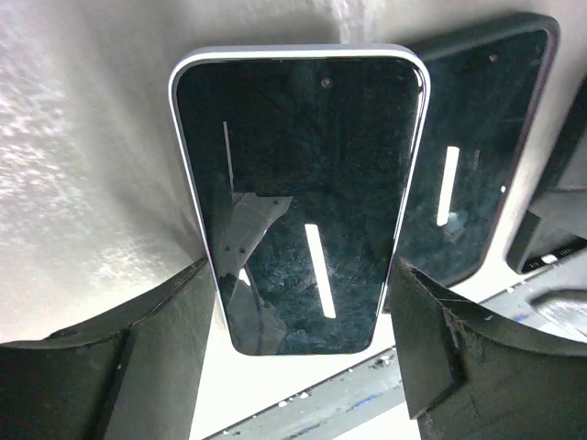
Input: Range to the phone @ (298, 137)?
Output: 104 millimetres.
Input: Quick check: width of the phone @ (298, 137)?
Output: 70 millimetres.
